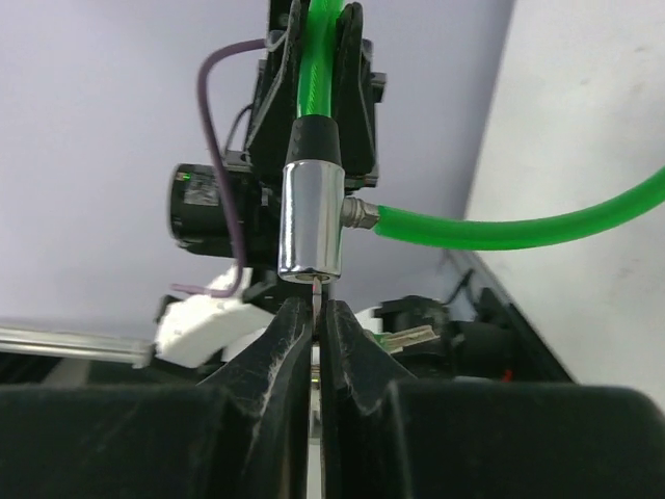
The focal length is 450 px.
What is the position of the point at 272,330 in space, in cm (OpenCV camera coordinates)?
(-1.4, 1.9, 10.9)

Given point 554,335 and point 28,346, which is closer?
point 554,335

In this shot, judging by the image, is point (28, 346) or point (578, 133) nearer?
point (578, 133)

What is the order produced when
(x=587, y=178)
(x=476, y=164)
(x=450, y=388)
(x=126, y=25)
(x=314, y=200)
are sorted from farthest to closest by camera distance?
(x=476, y=164), (x=126, y=25), (x=587, y=178), (x=314, y=200), (x=450, y=388)

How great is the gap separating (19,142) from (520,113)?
73.5 centimetres

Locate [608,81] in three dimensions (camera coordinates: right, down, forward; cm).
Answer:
(24.1, -14.6, 39.3)

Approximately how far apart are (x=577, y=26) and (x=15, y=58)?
737 millimetres

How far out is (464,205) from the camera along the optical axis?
760mm

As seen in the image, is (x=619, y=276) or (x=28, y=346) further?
(x=28, y=346)

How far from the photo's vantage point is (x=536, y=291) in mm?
481

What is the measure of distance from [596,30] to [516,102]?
15.5cm

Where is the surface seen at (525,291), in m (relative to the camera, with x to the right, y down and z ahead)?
(0.215, 0.047, 0.505)

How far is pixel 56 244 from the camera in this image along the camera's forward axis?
2.495ft

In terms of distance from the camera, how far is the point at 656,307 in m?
0.317

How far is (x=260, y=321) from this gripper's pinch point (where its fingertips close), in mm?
295

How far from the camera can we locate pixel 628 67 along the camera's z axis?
369 millimetres

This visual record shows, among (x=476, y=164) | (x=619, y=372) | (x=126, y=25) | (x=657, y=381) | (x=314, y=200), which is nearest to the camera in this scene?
(x=314, y=200)

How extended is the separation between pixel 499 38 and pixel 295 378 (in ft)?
2.315

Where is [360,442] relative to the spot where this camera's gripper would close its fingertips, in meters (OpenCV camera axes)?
(0.008, 0.003, -0.100)

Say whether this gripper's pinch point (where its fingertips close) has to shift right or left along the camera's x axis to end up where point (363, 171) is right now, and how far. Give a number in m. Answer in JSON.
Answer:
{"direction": "right", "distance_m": 0.021}

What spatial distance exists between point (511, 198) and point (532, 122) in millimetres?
93

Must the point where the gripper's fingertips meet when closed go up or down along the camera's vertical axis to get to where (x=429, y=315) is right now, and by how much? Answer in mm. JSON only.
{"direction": "down", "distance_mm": 53}

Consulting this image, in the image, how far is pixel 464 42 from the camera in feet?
2.159

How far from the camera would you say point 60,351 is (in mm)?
773

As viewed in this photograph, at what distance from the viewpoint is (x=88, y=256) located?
0.770 meters

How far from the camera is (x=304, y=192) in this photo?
152mm

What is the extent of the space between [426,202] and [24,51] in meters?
0.651
